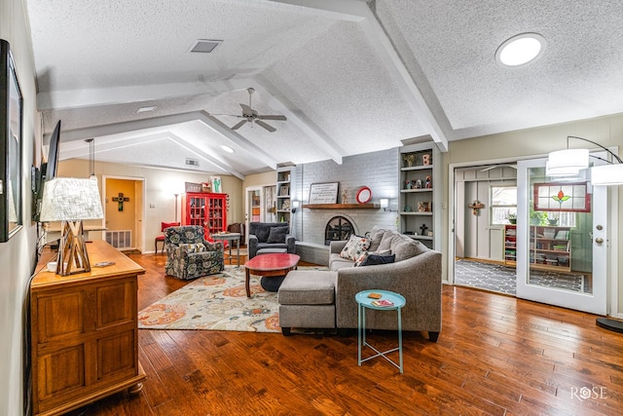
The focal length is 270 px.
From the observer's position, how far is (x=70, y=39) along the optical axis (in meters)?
1.88

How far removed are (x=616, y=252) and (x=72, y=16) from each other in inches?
217

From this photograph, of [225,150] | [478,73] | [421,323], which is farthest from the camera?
[225,150]

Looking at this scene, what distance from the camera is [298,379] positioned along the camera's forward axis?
198 cm

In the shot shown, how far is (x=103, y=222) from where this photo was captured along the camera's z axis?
6.39 m

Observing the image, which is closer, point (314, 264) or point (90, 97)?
point (90, 97)

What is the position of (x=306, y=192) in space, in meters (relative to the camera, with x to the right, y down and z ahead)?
(-0.13, -0.39, 6.69)

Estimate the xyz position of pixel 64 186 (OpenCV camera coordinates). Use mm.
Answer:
(-1408, -122, 1532)

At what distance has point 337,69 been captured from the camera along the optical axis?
3570 mm

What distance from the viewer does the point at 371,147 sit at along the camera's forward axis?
207 inches

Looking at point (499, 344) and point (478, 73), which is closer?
point (499, 344)

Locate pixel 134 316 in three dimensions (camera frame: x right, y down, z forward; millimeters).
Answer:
(-1198, 733, 1820)

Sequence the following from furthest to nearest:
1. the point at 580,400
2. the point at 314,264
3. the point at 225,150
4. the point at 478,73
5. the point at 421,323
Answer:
the point at 225,150
the point at 314,264
the point at 478,73
the point at 421,323
the point at 580,400

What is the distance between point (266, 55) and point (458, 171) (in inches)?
214

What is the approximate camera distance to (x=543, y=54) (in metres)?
2.65

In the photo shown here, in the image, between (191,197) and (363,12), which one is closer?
(363,12)

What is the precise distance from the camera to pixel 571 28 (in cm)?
238

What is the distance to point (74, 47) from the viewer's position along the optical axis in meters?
1.98

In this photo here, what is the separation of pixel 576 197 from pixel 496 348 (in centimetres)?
243

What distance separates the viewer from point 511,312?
3281 millimetres

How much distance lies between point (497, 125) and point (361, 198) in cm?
253

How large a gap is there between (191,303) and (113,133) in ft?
10.2

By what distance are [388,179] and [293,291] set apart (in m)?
3.30
